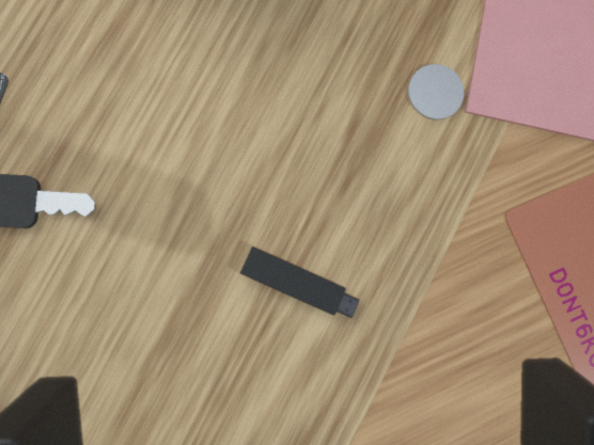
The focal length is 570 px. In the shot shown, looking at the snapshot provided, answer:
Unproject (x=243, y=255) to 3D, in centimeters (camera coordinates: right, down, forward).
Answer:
(-2.2, 1.3, 22.7)

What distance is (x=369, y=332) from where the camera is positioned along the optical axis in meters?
0.227

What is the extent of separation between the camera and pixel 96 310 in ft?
0.723

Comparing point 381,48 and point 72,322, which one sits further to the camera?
point 381,48

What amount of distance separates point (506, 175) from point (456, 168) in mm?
22

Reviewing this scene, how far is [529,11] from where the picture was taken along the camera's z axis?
245 millimetres

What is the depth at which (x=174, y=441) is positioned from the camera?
21.7 cm

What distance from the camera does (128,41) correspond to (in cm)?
23.2

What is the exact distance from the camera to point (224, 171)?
0.230 metres

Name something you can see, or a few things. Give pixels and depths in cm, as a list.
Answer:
- coin (436, 92): 23.8 cm
- key (26, 202): 21.9 cm
- card (585, 272): 23.6 cm
- tile (559, 54): 24.4 cm
- plug (298, 283): 22.1 cm

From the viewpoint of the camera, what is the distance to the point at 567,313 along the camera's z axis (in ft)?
0.768

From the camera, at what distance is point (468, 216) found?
0.236 meters

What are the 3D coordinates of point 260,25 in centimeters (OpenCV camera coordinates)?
(-1.5, -8.2, 23.7)

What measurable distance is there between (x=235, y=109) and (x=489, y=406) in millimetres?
159

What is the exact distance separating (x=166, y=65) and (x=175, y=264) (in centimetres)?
8.1

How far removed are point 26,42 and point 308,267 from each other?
146 mm
